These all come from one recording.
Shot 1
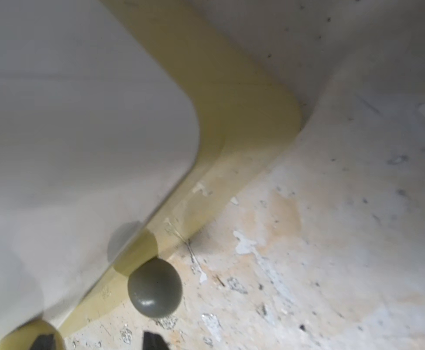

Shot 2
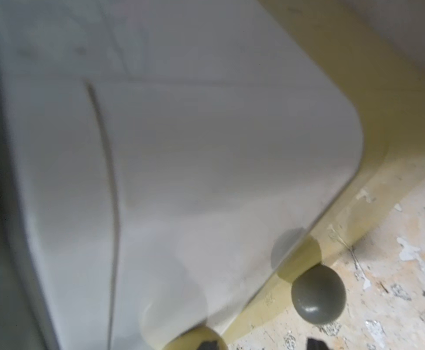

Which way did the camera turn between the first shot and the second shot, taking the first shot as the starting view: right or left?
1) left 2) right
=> 1
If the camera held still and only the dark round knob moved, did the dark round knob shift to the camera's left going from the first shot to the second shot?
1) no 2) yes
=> 1
